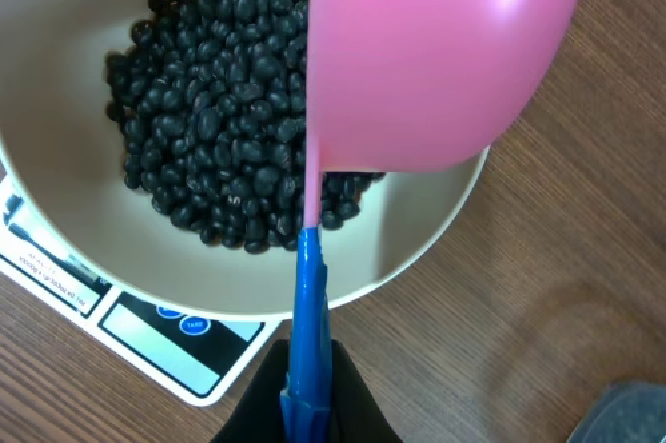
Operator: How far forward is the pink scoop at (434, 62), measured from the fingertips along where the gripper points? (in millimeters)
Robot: ~6 mm.
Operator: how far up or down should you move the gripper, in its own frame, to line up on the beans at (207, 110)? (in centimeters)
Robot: Up by 3.2 cm.
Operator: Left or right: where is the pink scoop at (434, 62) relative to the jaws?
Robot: Right.
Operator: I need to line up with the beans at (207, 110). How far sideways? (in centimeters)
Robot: Left by 4.2 cm.
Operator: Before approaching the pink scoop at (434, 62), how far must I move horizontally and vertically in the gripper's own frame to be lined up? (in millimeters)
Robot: Right by 22 mm, up by 62 mm.
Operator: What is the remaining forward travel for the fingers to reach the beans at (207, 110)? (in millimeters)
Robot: ~103 mm.
